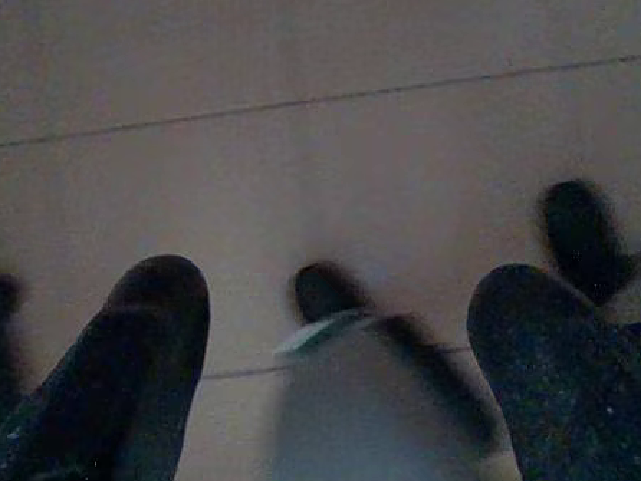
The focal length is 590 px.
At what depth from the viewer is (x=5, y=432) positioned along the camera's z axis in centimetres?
6.0

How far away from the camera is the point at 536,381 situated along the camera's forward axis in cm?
7.8

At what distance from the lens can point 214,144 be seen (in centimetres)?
62.9

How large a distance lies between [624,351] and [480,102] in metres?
0.594

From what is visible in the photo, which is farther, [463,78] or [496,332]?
[463,78]

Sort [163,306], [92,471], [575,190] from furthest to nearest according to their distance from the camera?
[575,190], [163,306], [92,471]

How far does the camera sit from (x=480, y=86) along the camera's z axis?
62.7cm

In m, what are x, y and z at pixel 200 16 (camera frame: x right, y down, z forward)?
(-0.130, -0.242, 0.626)

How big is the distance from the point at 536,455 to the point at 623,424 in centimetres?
1.9

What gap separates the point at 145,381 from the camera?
0.067 metres

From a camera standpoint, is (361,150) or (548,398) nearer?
(548,398)

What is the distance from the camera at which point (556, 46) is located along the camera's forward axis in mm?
625

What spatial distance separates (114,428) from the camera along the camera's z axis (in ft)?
0.197

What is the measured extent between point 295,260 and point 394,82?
218mm

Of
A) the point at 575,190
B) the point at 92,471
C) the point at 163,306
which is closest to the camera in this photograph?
the point at 92,471

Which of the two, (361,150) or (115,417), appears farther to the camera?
(361,150)

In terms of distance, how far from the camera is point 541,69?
626 millimetres

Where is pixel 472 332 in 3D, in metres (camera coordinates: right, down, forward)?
(0.027, 0.016, 0.103)

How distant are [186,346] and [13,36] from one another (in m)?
0.673

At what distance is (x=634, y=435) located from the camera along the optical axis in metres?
0.061

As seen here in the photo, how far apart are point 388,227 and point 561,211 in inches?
7.05

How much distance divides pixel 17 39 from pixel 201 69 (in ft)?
0.679

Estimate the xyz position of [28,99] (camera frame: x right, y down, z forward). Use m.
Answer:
(-0.321, -0.155, 0.628)
